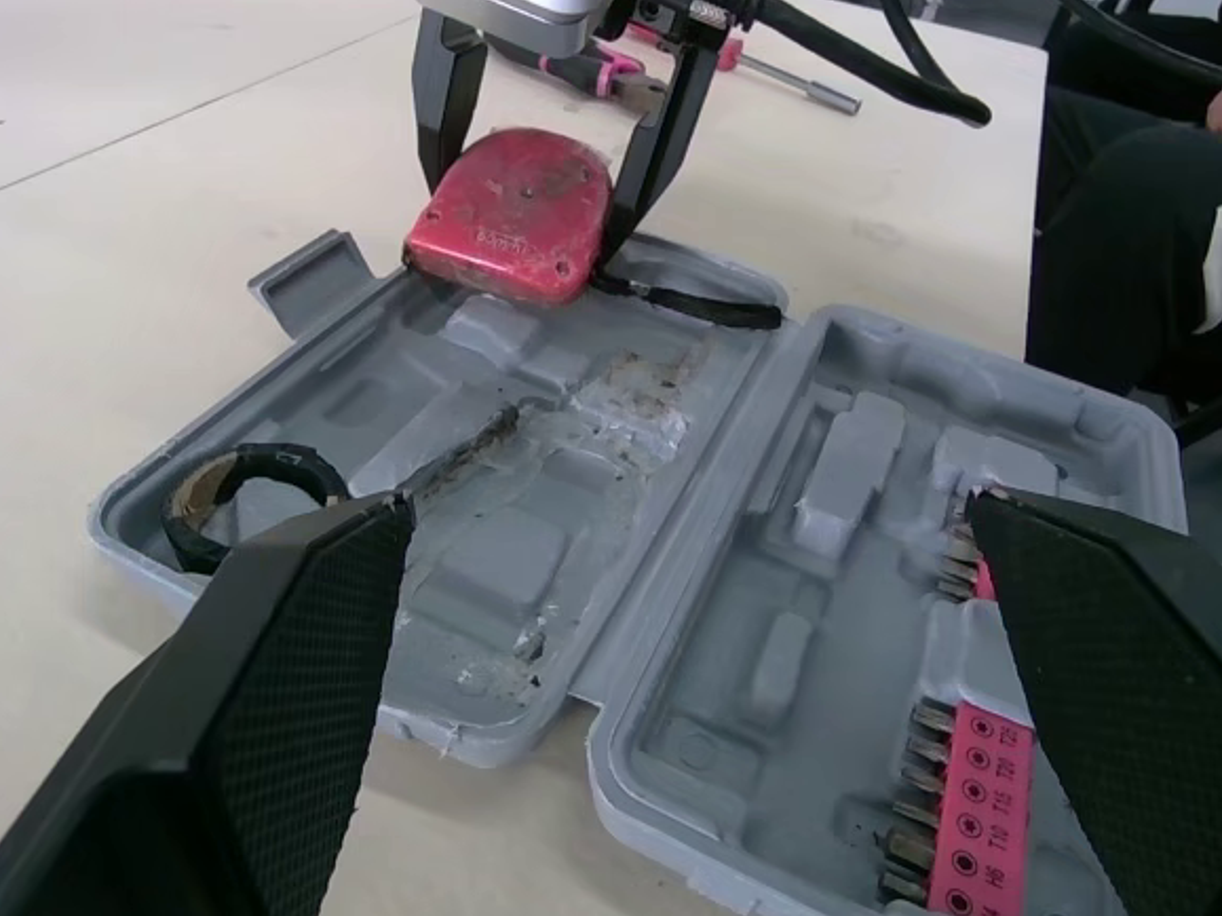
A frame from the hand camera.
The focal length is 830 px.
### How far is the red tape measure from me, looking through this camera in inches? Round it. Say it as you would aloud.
ten inches

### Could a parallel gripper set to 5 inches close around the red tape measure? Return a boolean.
true

